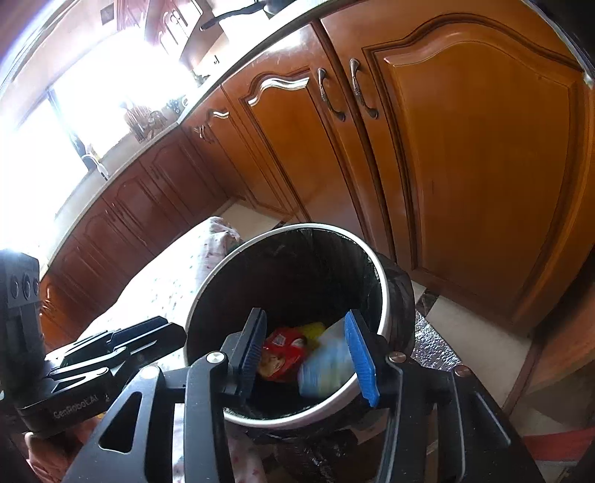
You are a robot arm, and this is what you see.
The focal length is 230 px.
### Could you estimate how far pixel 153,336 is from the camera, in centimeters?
approximately 11.8 cm

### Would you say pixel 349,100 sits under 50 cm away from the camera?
yes

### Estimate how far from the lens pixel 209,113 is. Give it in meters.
approximately 0.765 m

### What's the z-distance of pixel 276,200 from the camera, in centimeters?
approximately 98.9 cm

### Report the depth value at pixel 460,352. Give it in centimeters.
approximately 46.9 cm

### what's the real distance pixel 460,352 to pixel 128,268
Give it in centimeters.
approximately 189.7 cm

